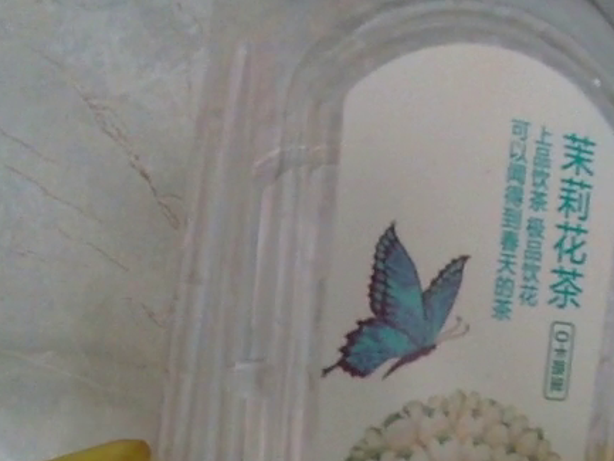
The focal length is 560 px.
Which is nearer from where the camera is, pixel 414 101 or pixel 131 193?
pixel 414 101

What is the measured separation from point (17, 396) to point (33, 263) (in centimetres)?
2.5

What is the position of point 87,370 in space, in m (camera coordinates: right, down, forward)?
(-0.041, 0.026, 0.106)

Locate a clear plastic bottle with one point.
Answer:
[426,315]

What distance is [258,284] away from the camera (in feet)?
0.21

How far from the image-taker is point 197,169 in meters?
0.11

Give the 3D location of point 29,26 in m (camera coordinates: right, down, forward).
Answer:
(-0.049, -0.036, 0.102)

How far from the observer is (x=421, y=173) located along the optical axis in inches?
2.38

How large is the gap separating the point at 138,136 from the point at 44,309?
0.04 meters

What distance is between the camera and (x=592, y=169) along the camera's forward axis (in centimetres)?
6.1

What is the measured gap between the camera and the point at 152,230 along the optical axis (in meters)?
0.11

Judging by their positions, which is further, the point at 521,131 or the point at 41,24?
the point at 41,24

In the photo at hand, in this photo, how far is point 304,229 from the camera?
0.06m

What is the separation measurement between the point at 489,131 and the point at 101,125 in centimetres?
7.3

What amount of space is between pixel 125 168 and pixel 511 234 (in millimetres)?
73

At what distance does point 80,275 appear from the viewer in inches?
4.14

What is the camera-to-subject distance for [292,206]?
6.3 centimetres
